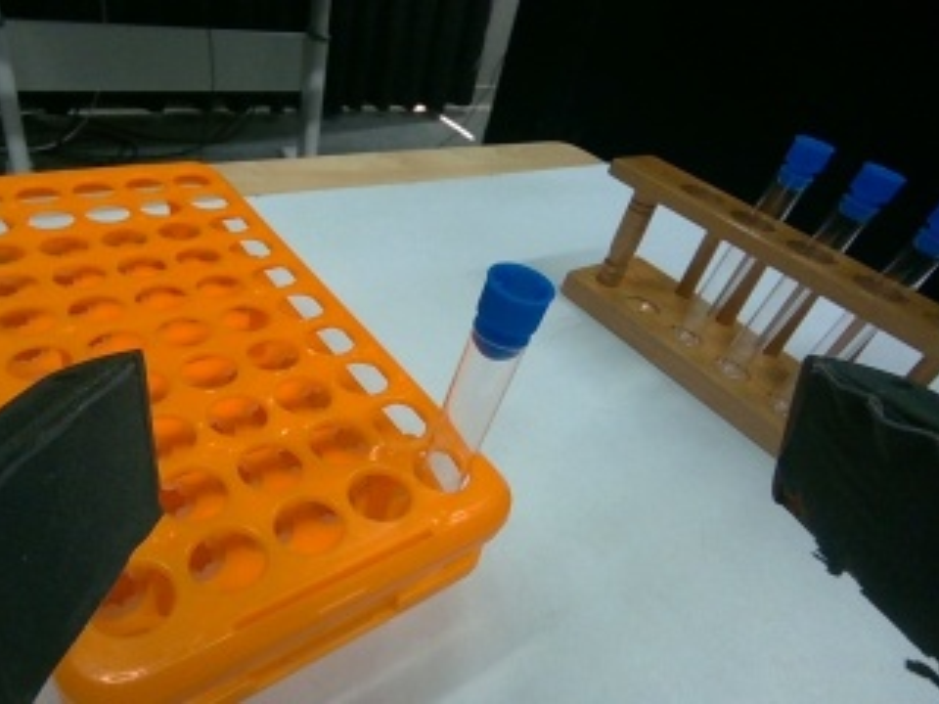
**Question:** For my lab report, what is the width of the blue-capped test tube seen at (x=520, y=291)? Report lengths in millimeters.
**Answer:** 13 millimeters

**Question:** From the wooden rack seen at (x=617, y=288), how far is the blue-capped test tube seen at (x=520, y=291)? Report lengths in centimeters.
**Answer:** 24.2 centimeters

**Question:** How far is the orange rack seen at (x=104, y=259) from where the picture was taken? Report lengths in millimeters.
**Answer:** 244 millimeters

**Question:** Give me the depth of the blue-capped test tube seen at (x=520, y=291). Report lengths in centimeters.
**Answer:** 15.0 centimeters

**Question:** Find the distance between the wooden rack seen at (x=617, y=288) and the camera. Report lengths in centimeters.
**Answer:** 37.0 centimeters

